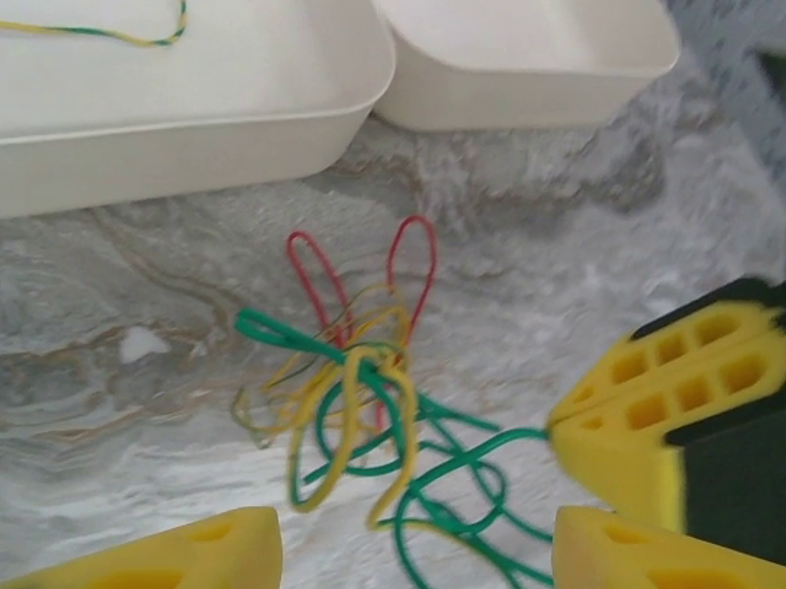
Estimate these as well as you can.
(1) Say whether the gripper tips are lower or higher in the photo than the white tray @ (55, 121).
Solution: lower
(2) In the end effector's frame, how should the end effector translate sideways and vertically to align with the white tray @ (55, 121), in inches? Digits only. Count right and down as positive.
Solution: -7.5, -1.6
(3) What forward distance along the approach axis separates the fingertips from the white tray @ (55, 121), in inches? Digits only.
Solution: 9.6
